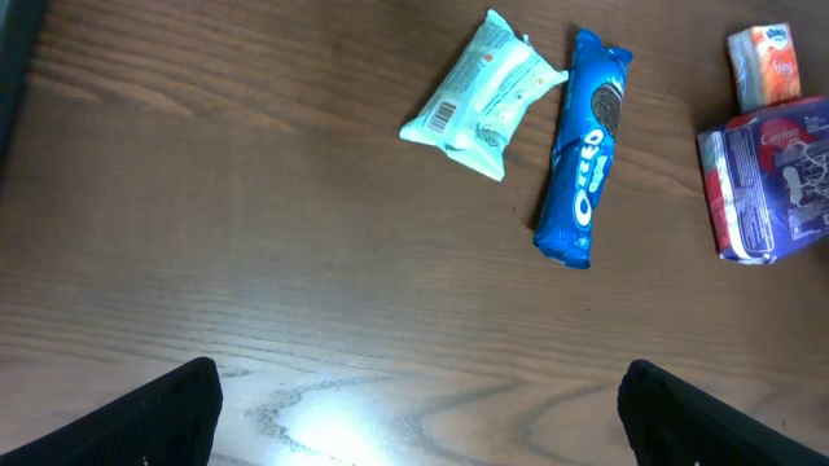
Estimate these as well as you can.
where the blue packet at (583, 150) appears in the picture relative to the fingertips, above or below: above
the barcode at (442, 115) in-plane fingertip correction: 2 centimeters right, 1 centimeter up
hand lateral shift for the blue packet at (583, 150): 13 centimeters right
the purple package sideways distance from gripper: 29 centimeters right
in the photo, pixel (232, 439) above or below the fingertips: below
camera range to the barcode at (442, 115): 31 centimeters
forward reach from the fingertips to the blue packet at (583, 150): 26 centimeters
